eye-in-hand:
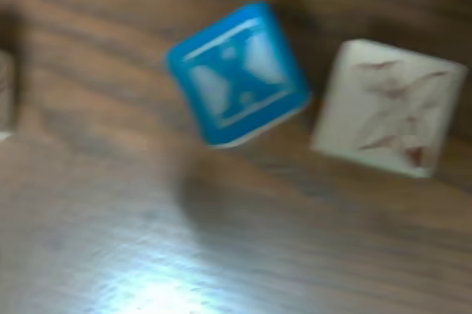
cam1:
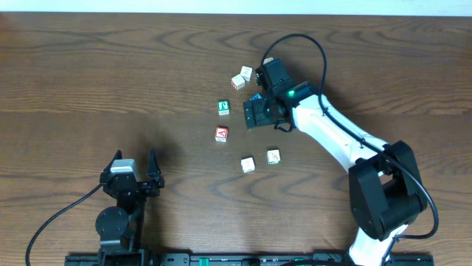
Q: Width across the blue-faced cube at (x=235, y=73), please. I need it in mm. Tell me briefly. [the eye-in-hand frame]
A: Approximately 31 millimeters.
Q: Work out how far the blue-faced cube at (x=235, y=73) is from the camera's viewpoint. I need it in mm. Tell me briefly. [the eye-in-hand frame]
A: It's about 120 millimeters away.
